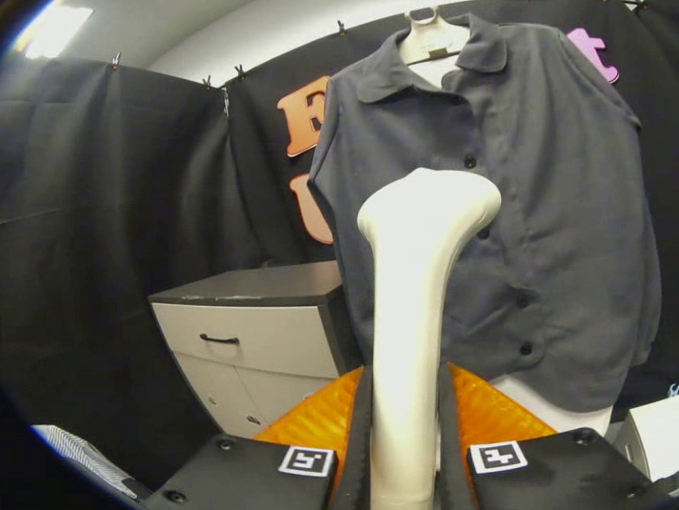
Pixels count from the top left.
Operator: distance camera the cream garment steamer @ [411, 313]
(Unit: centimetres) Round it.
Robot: The depth is 13 centimetres.
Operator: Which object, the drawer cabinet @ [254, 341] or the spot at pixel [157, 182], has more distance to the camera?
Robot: the spot at pixel [157, 182]
